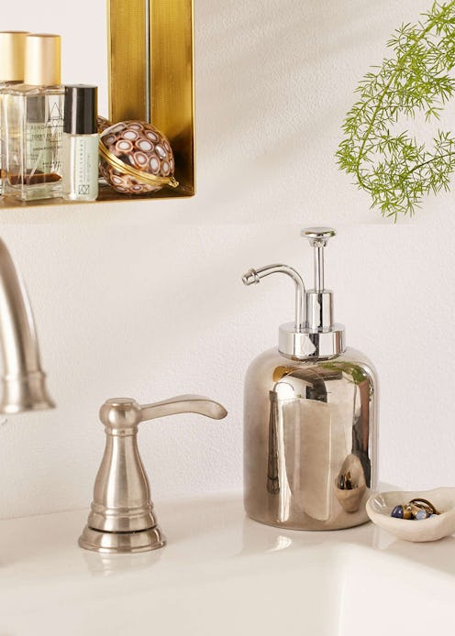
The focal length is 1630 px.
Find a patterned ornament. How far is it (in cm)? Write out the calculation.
Pixel: (136, 158)
Edges: (103, 132), (174, 187)
Apparent size = sqrt((174 - 103)^2 + (187 - 132)^2) = 90 px
Real size ≈ 6.2 cm
Depth = focal length * real size / apparent size = 1630 * 6.2 / 90 = 112.3 cm
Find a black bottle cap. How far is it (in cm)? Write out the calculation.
Pixel: (81, 109)
Edges: (79, 134), (82, 84)
Apparent size = sqrt((82 - 79)^2 + (134 - 84)^2) = 50 px
Real size ≈ 3.3 cm
Depth = focal length * real size / apparent size = 1630 * 3.3 / 50 = 107.6 cm
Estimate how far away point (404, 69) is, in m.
1.177
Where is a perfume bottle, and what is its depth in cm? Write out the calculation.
Pixel: (80, 143)
Edges: (80, 200), (81, 84)
Apparent size = sqrt((81 - 80)^2 + (200 - 84)^2) = 116 px
Real size ≈ 7.7 cm
Depth = focal length * real size / apparent size = 1630 * 7.7 / 116 = 108.2 cm
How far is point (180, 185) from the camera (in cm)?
115.2
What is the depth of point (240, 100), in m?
1.202
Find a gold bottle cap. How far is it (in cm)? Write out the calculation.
Pixel: (42, 60)
Edges: (42, 85), (43, 33)
Apparent size = sqrt((43 - 42)^2 + (85 - 33)^2) = 52 px
Real size ≈ 3.5 cm
Depth = focal length * real size / apparent size = 1630 * 3.5 / 52 = 109.7 cm
